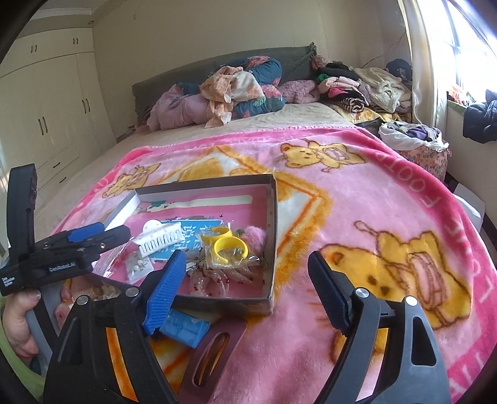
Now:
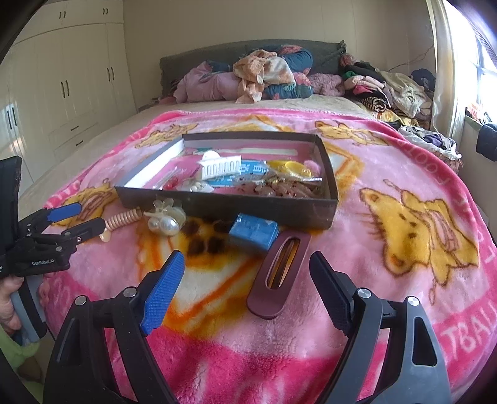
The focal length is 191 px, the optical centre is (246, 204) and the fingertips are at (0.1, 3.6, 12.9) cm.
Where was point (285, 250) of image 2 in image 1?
[215, 345]
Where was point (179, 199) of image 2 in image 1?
[119, 287]
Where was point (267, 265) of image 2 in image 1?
[195, 362]
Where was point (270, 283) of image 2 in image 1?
[199, 379]
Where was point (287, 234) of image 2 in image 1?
[217, 329]
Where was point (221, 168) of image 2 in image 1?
[160, 242]
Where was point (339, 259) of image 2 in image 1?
[275, 356]
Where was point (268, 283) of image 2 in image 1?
[196, 380]
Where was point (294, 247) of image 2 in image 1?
[224, 342]
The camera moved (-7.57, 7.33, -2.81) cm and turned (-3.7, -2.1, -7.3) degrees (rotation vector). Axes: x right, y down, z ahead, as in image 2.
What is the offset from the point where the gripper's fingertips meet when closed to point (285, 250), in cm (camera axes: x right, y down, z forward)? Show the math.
In image 1: (215, 345)
Lens distortion: too large to triangulate
Depth by eye ~ 16.9 cm
Right of the camera ~ 3.6 cm
Down from the camera ~ 4.2 cm
Offset = (right, down, depth) - fingertips = (3.6, 4.2, 16.9) - (0.1, 3.6, 12.9) = (3.5, 0.6, 4.0) cm
Between the fingers? no
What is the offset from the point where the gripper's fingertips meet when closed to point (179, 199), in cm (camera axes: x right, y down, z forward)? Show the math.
In image 1: (119, 287)
Lens distortion: too large to triangulate
Depth by eye ~ 21.0 cm
Right of the camera ~ -7.7 cm
Down from the camera ~ -0.6 cm
Offset = (right, down, depth) - fingertips = (-7.7, -0.6, 21.0) - (0.1, 3.6, 12.9) = (-7.8, -4.2, 8.1) cm
Between the fingers? no
